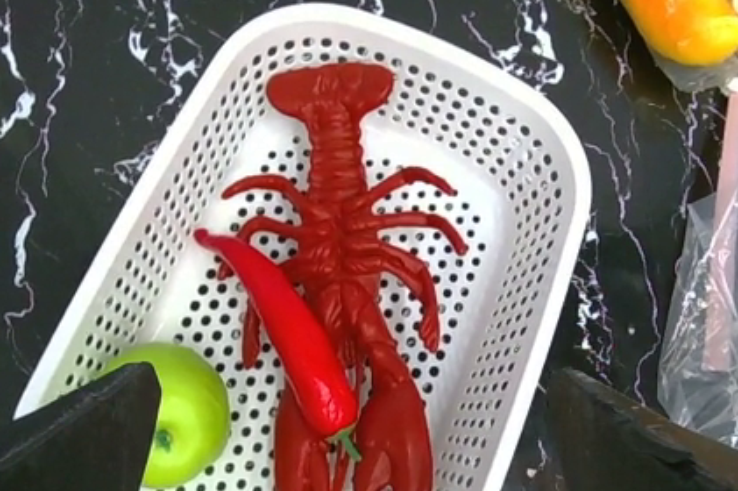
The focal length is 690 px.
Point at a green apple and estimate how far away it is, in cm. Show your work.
Position in the image: (176, 414)
Edges: (145, 345), (199, 472)
Apparent size = √((199 − 145)² + (472 − 345)²) = 138 px
Actual size ≈ 7.5 cm
Depth = focal length × actual size ÷ apparent size = 690 × 7.5 ÷ 138 = 37.5 cm
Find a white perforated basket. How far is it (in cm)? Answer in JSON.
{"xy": [535, 244], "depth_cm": 43.6}
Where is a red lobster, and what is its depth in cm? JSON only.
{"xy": [351, 305], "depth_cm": 41.2}
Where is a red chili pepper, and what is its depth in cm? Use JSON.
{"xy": [290, 332], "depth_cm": 38.8}
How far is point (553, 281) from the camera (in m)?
0.394
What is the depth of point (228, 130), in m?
0.438
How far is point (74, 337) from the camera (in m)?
0.350
